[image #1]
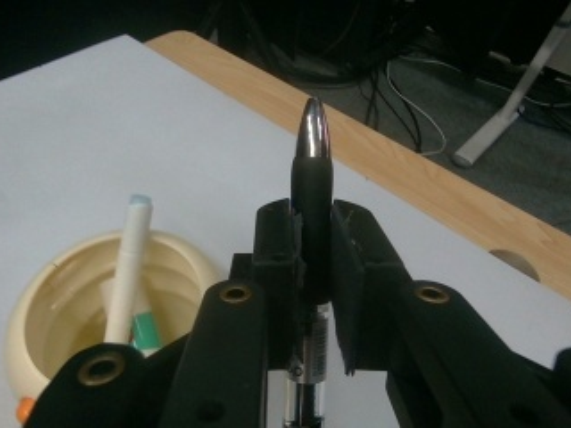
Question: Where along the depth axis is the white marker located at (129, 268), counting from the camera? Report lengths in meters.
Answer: 0.19 m

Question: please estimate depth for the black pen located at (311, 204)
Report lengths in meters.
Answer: 0.10 m

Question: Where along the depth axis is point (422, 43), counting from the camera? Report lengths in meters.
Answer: 1.93 m

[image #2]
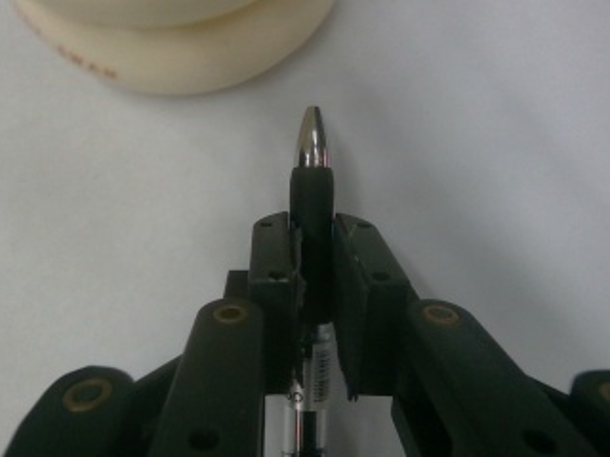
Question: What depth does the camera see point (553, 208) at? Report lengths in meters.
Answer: 0.13 m

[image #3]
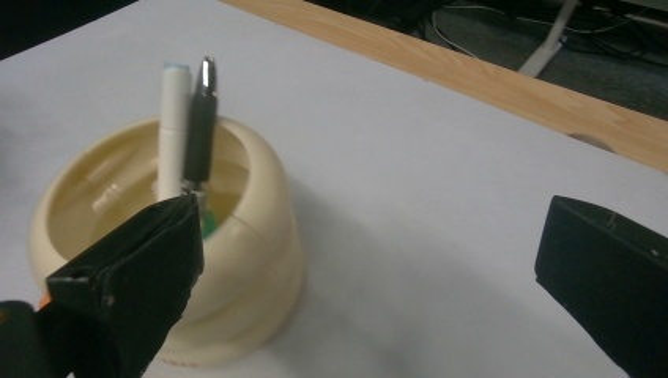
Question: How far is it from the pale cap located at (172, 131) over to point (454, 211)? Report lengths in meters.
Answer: 0.18 m

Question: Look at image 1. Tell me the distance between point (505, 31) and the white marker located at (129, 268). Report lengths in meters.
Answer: 1.85 m

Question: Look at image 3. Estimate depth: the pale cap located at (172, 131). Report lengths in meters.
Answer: 0.15 m

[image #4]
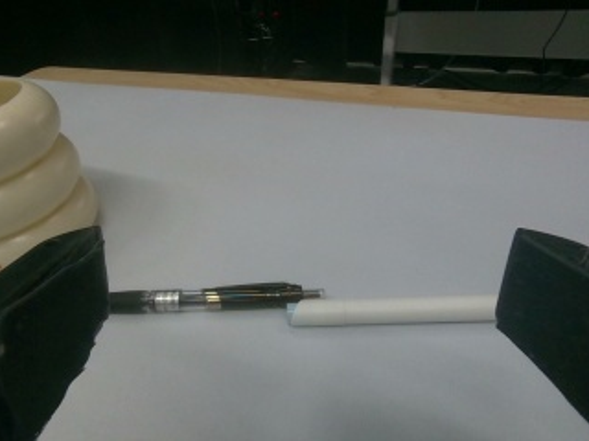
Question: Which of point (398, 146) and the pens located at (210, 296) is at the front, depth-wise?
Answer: the pens located at (210, 296)

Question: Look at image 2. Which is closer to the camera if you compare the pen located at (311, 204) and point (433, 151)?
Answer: the pen located at (311, 204)

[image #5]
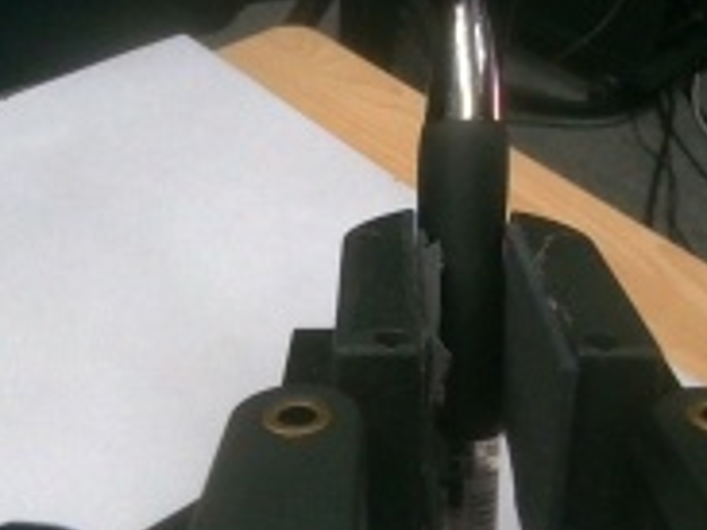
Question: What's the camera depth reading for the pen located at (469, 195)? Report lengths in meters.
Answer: 0.10 m

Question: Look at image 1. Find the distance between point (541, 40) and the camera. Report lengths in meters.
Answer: 1.52 m

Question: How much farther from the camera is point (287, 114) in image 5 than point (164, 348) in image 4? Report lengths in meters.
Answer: 0.30 m

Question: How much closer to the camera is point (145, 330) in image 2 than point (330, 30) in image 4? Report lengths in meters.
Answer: 1.59 m

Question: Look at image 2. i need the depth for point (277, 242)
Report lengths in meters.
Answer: 0.09 m

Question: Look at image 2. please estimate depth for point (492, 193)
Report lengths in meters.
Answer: 0.13 m

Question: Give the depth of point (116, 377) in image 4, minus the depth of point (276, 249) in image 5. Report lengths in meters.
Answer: -0.23 m

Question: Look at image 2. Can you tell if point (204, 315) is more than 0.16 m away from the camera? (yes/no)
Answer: no

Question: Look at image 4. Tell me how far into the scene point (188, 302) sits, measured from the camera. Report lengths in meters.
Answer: 0.21 m

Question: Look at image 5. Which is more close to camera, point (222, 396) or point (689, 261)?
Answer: point (222, 396)

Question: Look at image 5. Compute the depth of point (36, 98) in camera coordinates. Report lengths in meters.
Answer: 0.50 m

